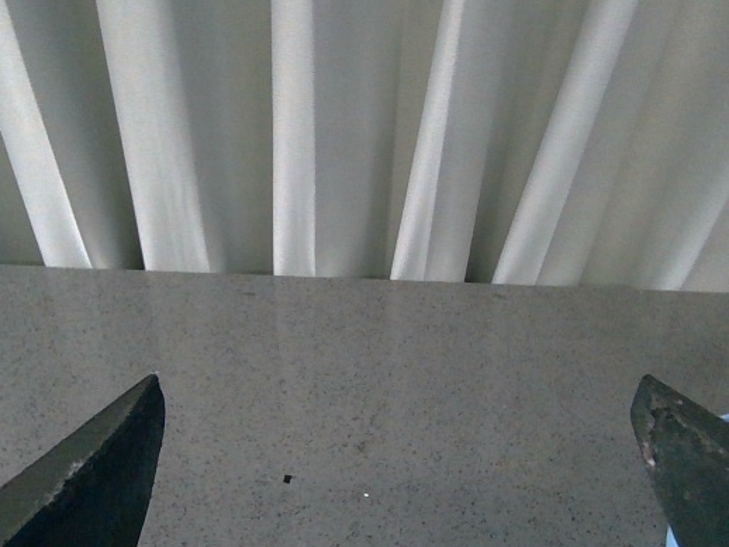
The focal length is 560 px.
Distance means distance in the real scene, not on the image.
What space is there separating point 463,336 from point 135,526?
0.51 m

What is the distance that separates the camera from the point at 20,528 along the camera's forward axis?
0.06 metres

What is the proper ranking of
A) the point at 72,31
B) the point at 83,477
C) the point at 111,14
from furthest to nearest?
1. the point at 72,31
2. the point at 111,14
3. the point at 83,477

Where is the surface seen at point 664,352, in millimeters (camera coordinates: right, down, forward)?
(299, 78, 568)

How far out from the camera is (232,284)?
63.6 cm

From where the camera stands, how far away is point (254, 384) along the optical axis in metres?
0.50

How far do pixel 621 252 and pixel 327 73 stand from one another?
0.40 m

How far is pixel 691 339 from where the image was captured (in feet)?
1.92

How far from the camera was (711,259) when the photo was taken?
0.64 meters

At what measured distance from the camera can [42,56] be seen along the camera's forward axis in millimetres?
509

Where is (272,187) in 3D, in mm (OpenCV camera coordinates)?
(-103, -96, 625)

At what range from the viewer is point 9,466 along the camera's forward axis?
1.338ft

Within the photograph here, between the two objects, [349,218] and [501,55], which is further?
[349,218]

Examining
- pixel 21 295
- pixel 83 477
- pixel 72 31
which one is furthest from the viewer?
pixel 21 295

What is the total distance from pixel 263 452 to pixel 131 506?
0.37m

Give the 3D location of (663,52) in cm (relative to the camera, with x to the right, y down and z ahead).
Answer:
(27.5, -20.4, 52.7)

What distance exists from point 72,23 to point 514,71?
0.42m

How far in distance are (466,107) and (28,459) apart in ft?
1.56

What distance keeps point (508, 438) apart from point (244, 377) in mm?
234

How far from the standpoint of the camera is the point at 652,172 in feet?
2.00

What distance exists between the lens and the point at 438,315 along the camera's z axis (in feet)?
1.98

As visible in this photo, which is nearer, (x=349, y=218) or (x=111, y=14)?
(x=111, y=14)

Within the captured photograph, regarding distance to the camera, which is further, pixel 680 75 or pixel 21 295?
pixel 21 295
